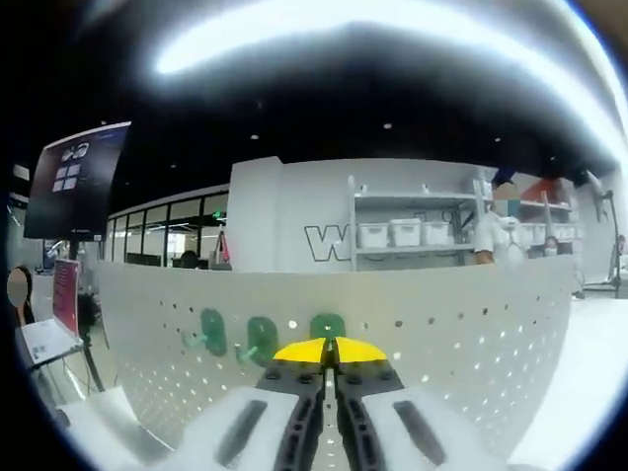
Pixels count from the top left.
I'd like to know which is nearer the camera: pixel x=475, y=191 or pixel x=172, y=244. pixel x=475, y=191
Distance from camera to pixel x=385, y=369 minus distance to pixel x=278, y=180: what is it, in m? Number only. -2.81
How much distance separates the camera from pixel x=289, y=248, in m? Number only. 2.73
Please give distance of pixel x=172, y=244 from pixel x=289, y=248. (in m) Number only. 2.89
